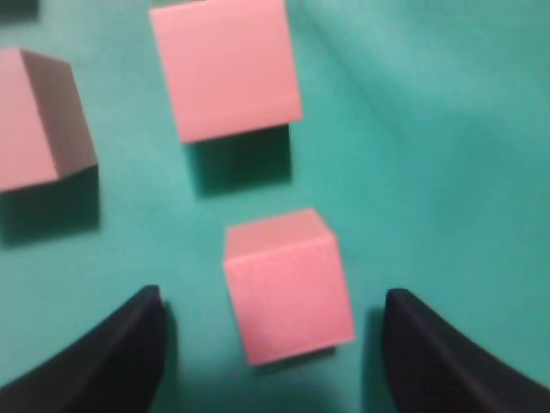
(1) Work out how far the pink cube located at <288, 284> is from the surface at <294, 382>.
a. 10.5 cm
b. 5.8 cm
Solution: b
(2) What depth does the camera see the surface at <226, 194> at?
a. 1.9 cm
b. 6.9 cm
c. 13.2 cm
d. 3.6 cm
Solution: c
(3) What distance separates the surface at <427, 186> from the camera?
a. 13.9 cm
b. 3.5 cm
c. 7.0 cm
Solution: a
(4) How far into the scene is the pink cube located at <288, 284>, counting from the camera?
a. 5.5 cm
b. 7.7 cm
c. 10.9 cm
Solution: c
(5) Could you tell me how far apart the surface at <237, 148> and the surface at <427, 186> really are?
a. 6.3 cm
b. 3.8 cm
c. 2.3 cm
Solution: a
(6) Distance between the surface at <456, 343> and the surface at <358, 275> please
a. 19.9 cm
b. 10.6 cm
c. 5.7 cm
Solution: c
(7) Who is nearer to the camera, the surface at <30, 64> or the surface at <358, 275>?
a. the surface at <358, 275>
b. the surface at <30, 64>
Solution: b
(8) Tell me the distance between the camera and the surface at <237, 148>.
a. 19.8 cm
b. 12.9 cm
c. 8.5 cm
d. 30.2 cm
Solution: b
